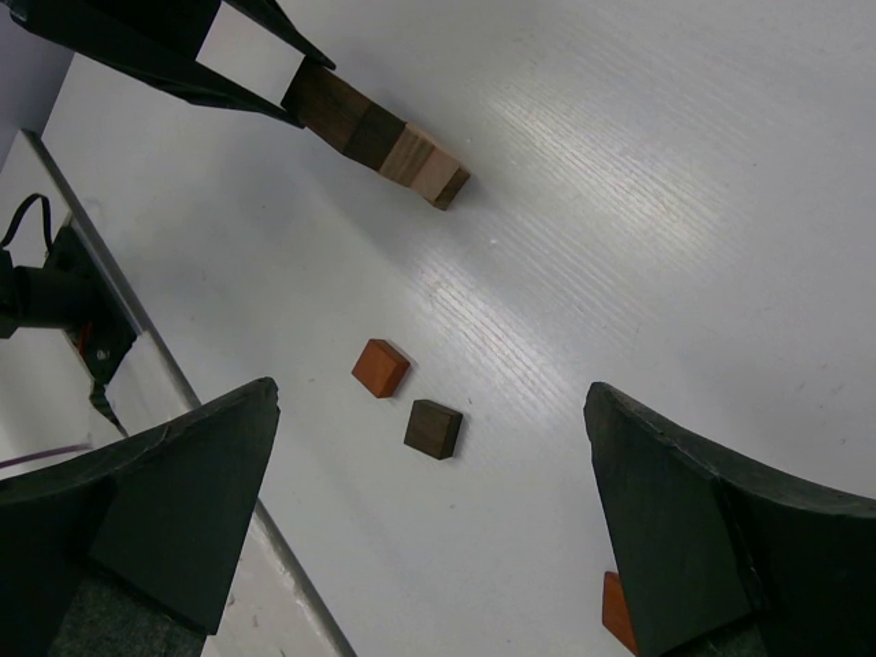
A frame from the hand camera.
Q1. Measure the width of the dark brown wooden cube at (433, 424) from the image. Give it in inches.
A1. 1.3

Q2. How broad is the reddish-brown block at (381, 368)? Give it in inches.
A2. 1.3

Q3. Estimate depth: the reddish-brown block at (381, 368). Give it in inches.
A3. 14.1

